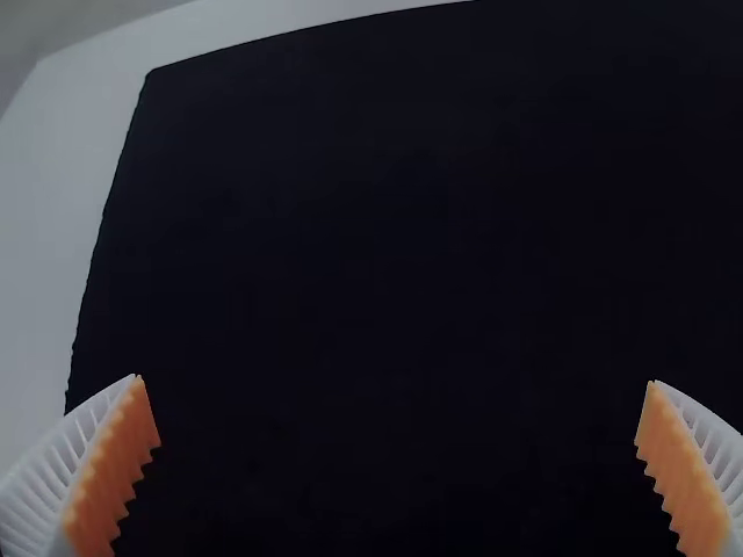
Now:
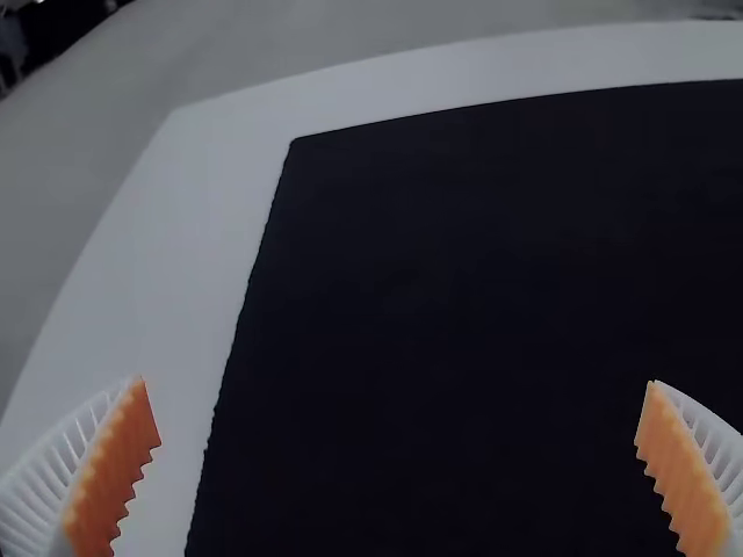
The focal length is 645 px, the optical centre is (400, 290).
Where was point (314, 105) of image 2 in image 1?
[171, 38]
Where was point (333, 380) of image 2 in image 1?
[188, 303]
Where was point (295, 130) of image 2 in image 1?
[151, 63]
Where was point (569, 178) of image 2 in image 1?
[429, 85]
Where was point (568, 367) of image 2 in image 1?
[435, 272]
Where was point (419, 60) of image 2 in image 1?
out of view
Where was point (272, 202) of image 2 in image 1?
[126, 133]
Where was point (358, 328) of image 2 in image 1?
[211, 248]
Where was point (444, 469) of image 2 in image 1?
[307, 388]
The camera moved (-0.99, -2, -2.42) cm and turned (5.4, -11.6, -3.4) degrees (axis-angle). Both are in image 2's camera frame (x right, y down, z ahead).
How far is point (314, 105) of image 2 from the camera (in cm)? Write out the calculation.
In image 1: (171, 38)
Lens distortion: too large to triangulate
Estimated depth ≈ 76.5 cm
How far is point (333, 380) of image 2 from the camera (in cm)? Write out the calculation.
In image 1: (188, 303)
Lens distortion: too large to triangulate
Estimated depth ≈ 41.1 cm
